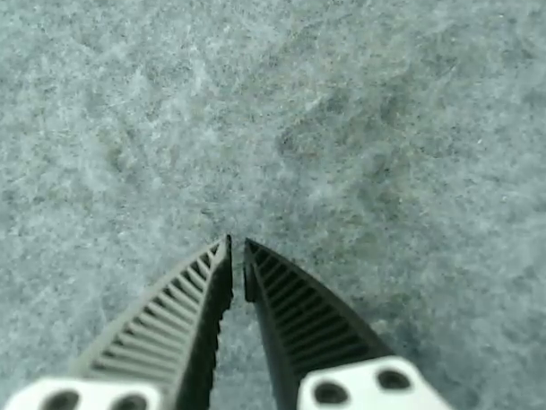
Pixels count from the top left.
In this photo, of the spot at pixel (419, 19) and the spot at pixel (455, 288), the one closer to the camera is the spot at pixel (455, 288).
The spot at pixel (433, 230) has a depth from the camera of fourteen centimetres.
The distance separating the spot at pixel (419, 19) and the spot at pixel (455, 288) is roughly eleven centimetres.
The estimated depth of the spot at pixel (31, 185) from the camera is fifteen centimetres.
